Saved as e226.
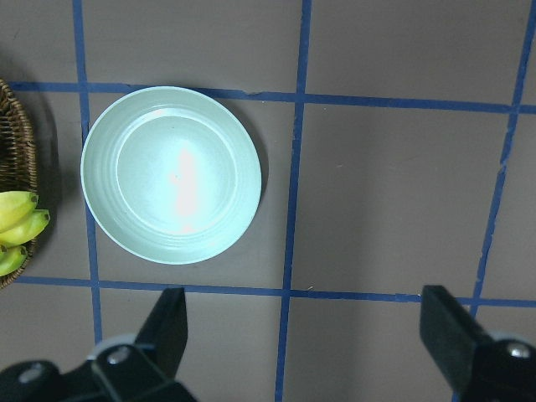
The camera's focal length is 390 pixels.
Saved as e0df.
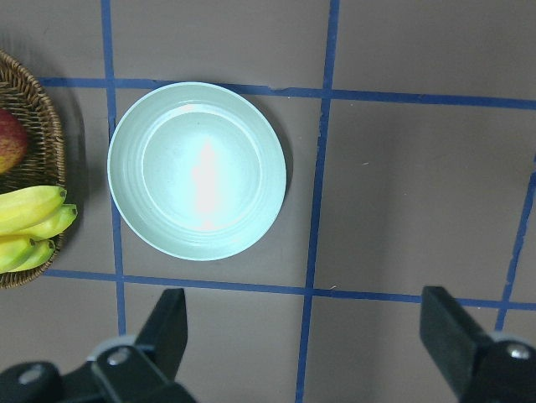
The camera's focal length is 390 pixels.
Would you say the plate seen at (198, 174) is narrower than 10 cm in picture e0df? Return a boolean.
false
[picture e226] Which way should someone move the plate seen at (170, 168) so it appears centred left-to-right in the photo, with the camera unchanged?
right
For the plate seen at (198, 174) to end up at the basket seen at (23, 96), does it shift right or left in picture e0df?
left
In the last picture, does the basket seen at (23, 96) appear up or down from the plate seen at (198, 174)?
up
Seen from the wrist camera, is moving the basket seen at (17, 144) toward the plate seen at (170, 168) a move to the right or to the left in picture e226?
right
